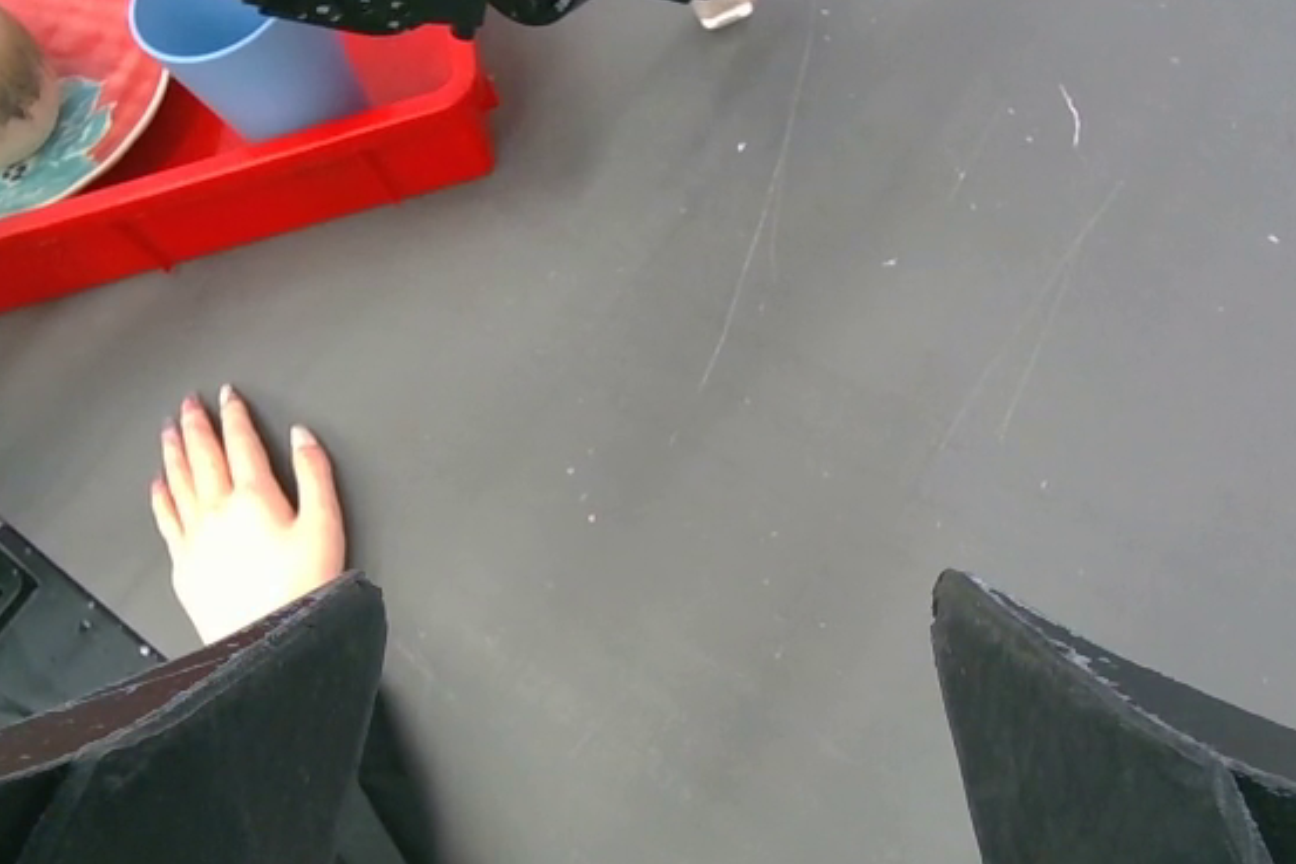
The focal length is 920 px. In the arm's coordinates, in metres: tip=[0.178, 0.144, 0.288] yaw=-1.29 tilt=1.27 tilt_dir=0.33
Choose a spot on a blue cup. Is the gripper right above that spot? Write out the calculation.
Blue cup: pixel (273, 76)
Going straight down, the gripper lands at: (760, 752)
Error right in the image ≈ -0.222 m
Error up in the image ≈ 0.306 m
Image right, in the arm's axes = (cos(yaw), sin(yaw)) = (cos(-1.29), sin(-1.29)) = (0.277, -0.961)
Image up, in the arm's axes = (-sin(yaw), cos(yaw)) = (0.961, 0.277)
Move = error right × image right + error up × image up = -0.222 × (0.277, -0.961) + 0.306 × (0.961, 0.277) = (0.233, 0.298) m
Target = tip + move = (0.178, 0.144) + (0.233, 0.298) = (0.411, 0.442) m
Length of the move = √(0.233² + 0.298²) = 0.378 m
Lined up (within 0.02 m)? 0.378 ≥ 0.02, so no
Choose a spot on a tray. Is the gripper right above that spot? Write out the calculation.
Tray: pixel (195, 193)
Going straight down, the gripper lands at: (760, 752)
Error right in the image ≈ -0.283 m
Error up in the image ≈ 0.275 m
Image right, in the arm's axes = (cos(yaw), sin(yaw)) = (cos(-1.29), sin(-1.29)) = (0.277, -0.961)
Image up, in the arm's axes = (-sin(yaw), cos(yaw)) = (0.961, 0.277)
Move = error right × image right + error up × image up = -0.283 × (0.277, -0.961) + 0.275 × (0.961, 0.277) = (0.186, 0.348) m
Target = tip + move = (0.178, 0.144) + (0.186, 0.348) = (0.364, 0.492) m
Length of the move = √(0.186² + 0.348²) = 0.395 m
Lined up (within 0.02 m)? 0.395 ≥ 0.02, so no
